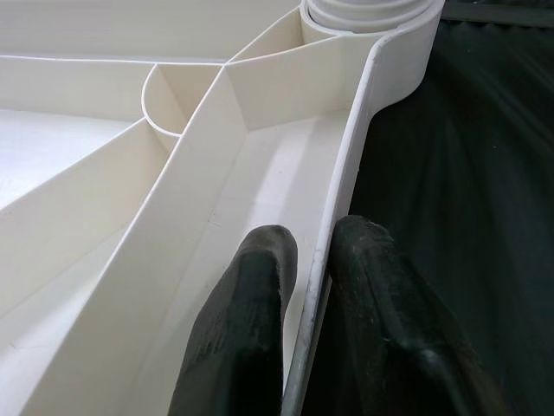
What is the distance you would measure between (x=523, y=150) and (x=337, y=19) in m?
0.110

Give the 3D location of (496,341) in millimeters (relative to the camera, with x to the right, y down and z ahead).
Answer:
(77, 48, 124)

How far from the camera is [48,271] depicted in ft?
0.518

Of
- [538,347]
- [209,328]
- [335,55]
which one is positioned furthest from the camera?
[335,55]

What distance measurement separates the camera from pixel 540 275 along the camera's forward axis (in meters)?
0.132

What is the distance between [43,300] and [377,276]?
15.4 centimetres

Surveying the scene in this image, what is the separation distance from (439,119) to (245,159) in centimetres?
10.8

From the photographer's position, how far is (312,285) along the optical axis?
0.081 m

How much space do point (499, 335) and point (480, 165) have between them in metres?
0.081

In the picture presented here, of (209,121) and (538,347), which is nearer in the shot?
(538,347)

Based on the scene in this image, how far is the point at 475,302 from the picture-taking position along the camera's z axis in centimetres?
13.3

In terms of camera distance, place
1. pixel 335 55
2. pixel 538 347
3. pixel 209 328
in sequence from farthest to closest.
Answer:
pixel 335 55, pixel 538 347, pixel 209 328

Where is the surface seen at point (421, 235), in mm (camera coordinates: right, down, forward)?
(62, 12, 154)

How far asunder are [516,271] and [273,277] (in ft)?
0.377

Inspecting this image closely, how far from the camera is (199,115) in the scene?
158 mm

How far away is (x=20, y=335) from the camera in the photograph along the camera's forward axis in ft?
0.476

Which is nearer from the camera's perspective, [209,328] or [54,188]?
[209,328]

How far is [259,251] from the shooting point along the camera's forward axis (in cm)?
7.5

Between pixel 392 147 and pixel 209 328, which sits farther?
pixel 392 147

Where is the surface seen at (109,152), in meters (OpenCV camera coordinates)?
(-0.079, -0.026, 0.161)

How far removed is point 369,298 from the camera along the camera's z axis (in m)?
0.064

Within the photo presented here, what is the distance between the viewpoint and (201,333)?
62 mm

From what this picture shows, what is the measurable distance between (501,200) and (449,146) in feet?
0.126
